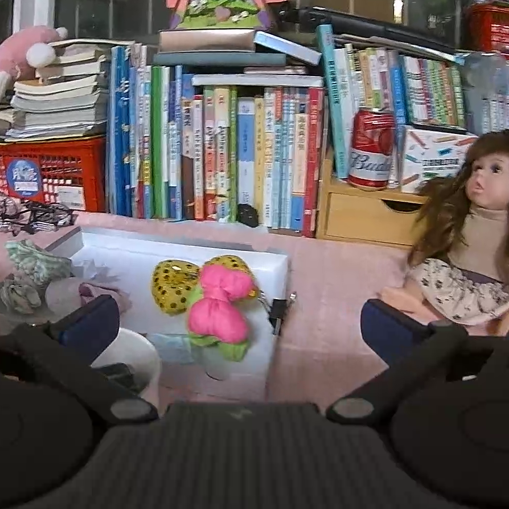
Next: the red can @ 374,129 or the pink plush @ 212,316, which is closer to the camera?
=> the pink plush
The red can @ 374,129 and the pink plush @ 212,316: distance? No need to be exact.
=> 36 centimeters
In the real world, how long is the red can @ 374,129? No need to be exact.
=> 11 centimeters
